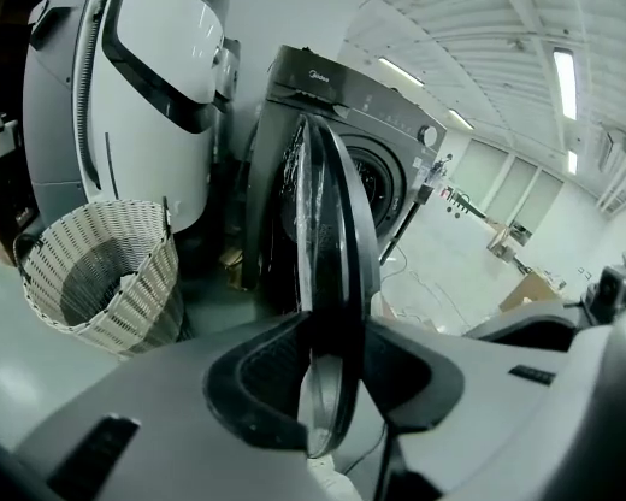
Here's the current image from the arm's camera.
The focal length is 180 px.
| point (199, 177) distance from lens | 60 cm. |
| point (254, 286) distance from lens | 75 cm. |
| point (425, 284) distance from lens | 172 cm. |
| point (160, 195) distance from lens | 45 cm. |
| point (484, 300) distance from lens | 177 cm. |
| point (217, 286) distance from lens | 74 cm. |
